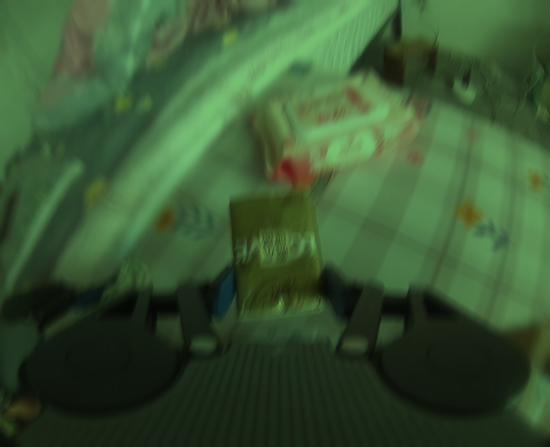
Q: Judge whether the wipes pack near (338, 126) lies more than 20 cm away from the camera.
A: Yes.
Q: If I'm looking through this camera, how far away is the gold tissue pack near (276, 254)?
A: It's about 12.2 cm away.
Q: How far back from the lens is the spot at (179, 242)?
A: About 30.0 cm.
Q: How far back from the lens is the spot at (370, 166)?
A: The spot at (370, 166) sits about 28.9 cm away.
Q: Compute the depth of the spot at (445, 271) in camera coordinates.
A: Around 20.8 cm.
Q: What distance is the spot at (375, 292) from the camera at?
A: Approximately 8.5 cm.
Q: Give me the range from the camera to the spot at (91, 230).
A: The camera is 26.5 cm from the spot at (91, 230).
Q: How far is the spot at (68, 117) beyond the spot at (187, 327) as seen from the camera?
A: Something like 56.7 cm.
